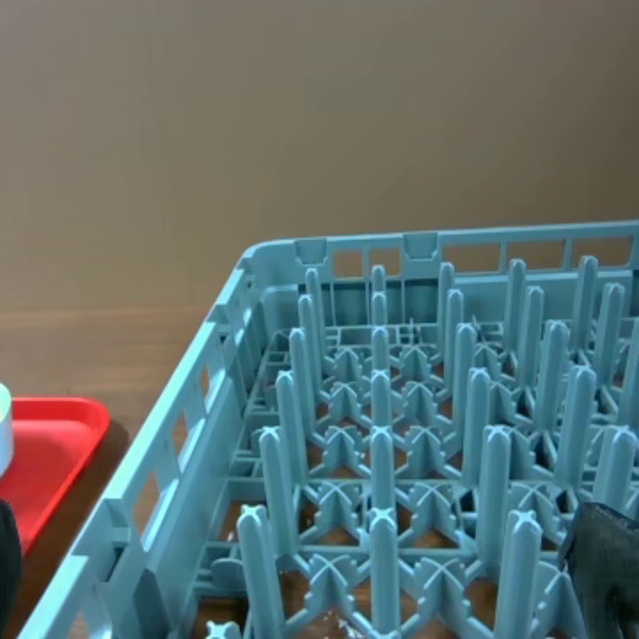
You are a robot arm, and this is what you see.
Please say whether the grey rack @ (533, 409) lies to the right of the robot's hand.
Yes

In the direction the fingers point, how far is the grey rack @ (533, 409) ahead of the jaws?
About 252 millimetres

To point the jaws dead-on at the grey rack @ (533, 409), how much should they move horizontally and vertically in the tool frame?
157 millimetres to the right, 143 millimetres down

